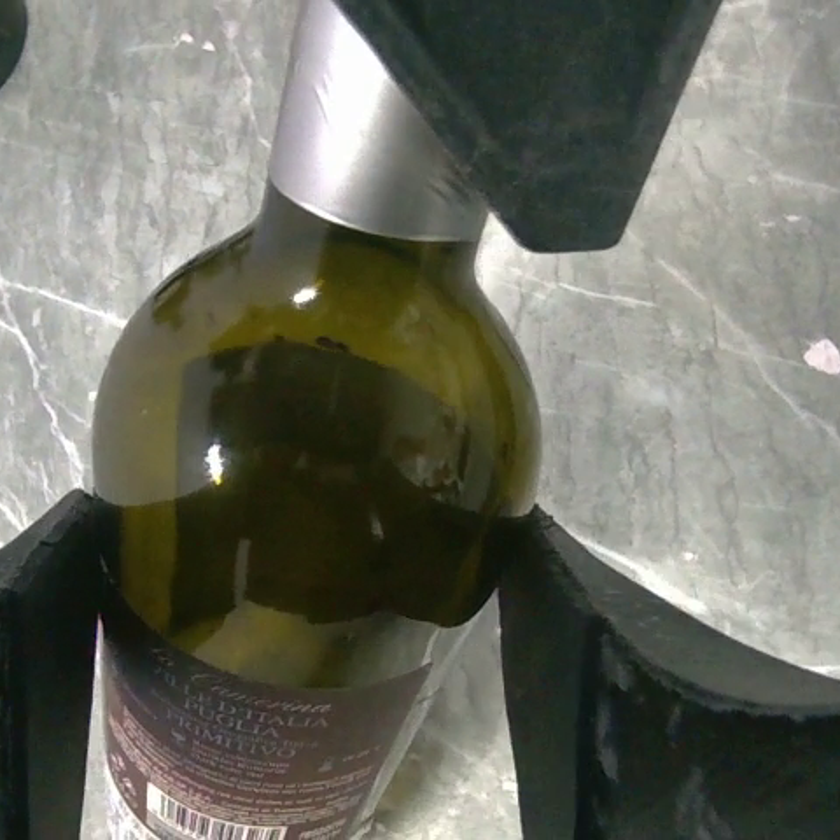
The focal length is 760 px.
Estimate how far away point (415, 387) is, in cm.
9.9
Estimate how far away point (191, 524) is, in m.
0.104
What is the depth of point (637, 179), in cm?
7.9
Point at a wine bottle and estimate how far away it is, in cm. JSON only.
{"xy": [315, 419], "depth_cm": 9.8}
